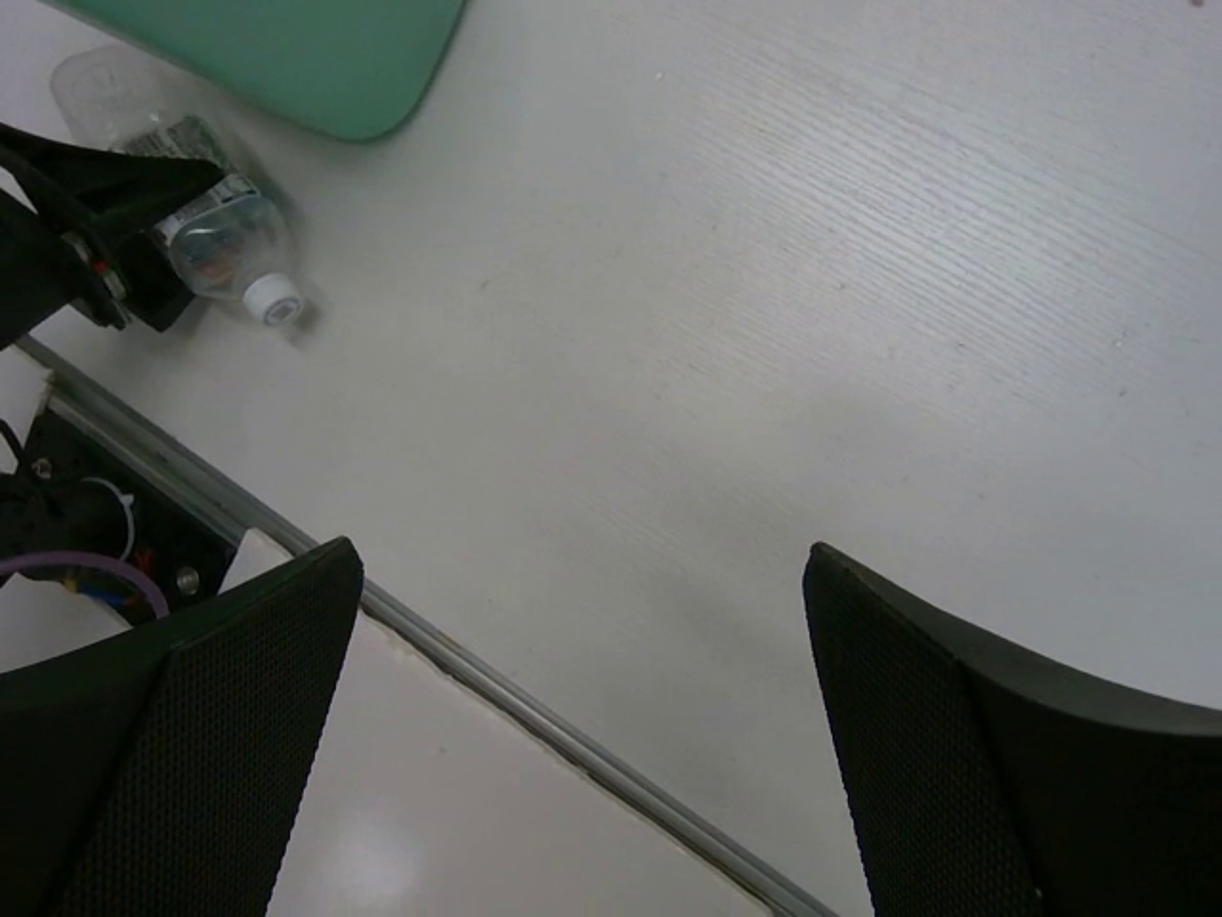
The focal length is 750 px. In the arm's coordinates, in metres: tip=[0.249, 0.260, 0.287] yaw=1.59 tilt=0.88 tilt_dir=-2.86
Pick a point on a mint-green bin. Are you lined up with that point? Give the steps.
Mint-green bin: at (346, 67)
Spot straight below the gripper: (749, 477)
Offset right in the picture: about -0.198 m
Offset up in the picture: about 0.210 m
Picture right, in the arm's axes = (cos(yaw), sin(yaw)) = (cos(1.59), sin(1.59)) = (-0.019, 1.000)
Picture up, in the arm's axes = (-sin(yaw), cos(yaw)) = (-1.000, -0.019)
Move = offset right * picture right + offset up * picture up = -0.198 * (-0.019, 1.000) + 0.210 * (-1.000, -0.019) = (-0.206, -0.202) m
Target = tip + move = (0.249, 0.260) + (-0.206, -0.202) = (0.043, 0.058) m
Length of the move = sqrt((-0.206)^2 + (-0.202)^2) = 0.289 m
Lined up (within 0.02 m)? 0.289 >= 0.02, so no
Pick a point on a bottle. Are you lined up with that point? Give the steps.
Bottle: at (226, 243)
Spot straight below the gripper: (749, 477)
Offset right in the picture: about -0.302 m
Offset up in the picture: about 0.134 m
Picture right, in the arm's axes = (cos(yaw), sin(yaw)) = (cos(1.59), sin(1.59)) = (-0.019, 1.000)
Picture up, in the arm's axes = (-sin(yaw), cos(yaw)) = (-1.000, -0.019)
Move = offset right * picture right + offset up * picture up = -0.302 * (-0.019, 1.000) + 0.134 * (-1.000, -0.019) = (-0.128, -0.305) m
Target = tip + move = (0.249, 0.260) + (-0.128, -0.305) = (0.121, -0.045) m
Length of the move = sqrt((-0.128)^2 + (-0.305)^2) = 0.331 m
Lined up (within 0.02 m)? 0.331 >= 0.02, so no
